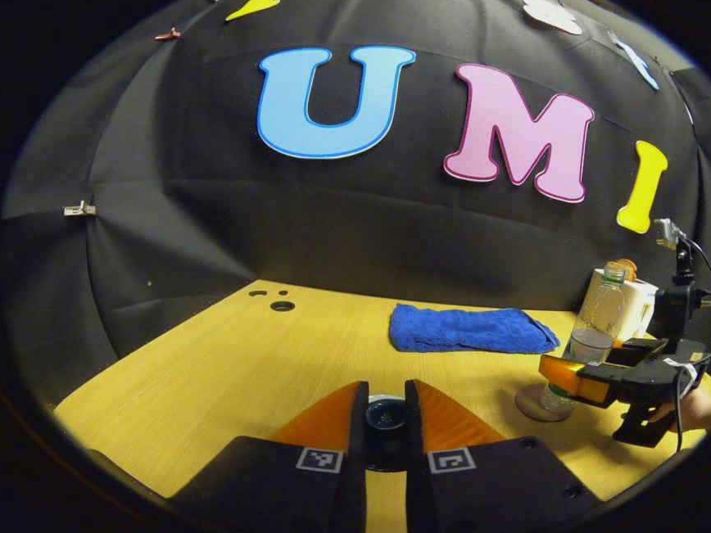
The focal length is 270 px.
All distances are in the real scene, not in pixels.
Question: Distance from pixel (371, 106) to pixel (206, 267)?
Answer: 586 mm

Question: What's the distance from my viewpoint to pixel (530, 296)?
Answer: 548 mm

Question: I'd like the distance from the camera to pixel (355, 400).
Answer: 120 mm

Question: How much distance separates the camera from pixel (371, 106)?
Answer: 415 mm

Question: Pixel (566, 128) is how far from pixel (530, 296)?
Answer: 473 mm

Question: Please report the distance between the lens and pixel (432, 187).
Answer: 474 mm

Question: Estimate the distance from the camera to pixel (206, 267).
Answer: 622 mm

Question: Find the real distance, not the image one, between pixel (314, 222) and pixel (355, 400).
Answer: 475 mm

